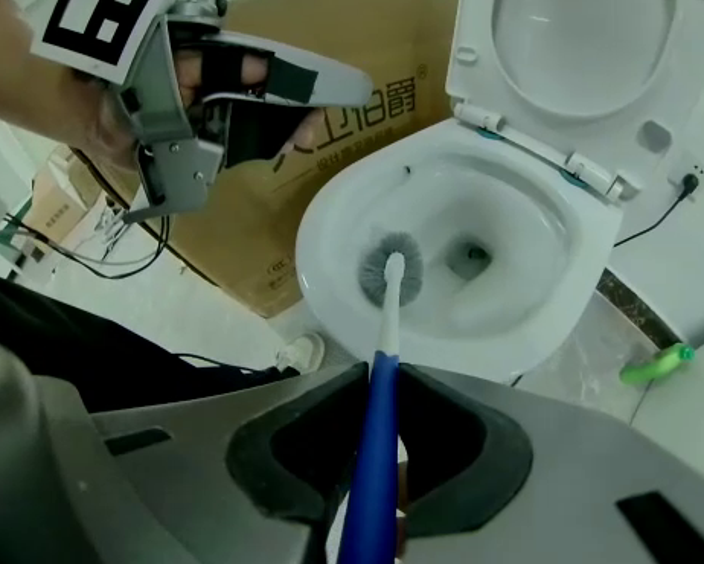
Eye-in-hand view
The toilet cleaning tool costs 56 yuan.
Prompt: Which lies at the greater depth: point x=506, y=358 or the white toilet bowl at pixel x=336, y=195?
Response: The white toilet bowl at pixel x=336, y=195

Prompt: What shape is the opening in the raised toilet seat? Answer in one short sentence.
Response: The opening is oval.

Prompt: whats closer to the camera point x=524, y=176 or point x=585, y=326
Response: Point x=524, y=176

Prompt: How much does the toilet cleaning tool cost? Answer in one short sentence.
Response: It costs 56 yuan.

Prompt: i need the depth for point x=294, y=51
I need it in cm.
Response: About 8.2 centimetres

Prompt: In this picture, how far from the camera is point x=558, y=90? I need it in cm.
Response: About 16.5 centimetres

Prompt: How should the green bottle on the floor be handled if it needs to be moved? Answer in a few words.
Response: Keep it upright, cap closed.

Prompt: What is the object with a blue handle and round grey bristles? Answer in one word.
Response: Brush

